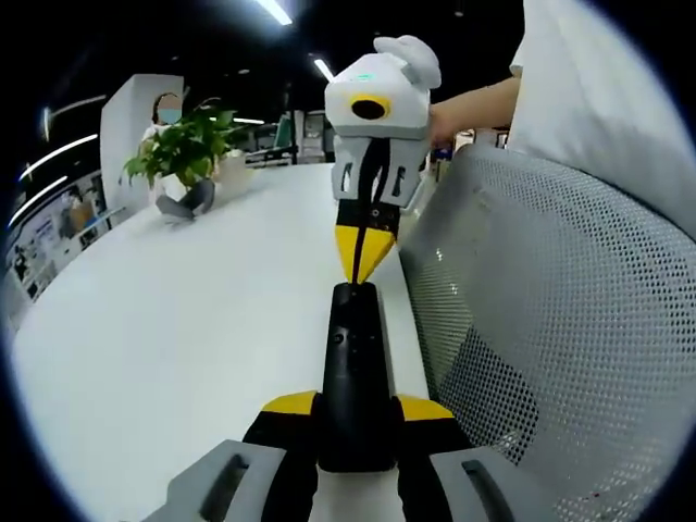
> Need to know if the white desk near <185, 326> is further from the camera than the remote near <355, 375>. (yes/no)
yes
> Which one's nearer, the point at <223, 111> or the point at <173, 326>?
the point at <173, 326>
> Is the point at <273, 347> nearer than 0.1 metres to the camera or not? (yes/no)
no
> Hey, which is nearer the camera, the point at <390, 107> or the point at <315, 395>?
the point at <315, 395>
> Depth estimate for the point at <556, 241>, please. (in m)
0.114 metres
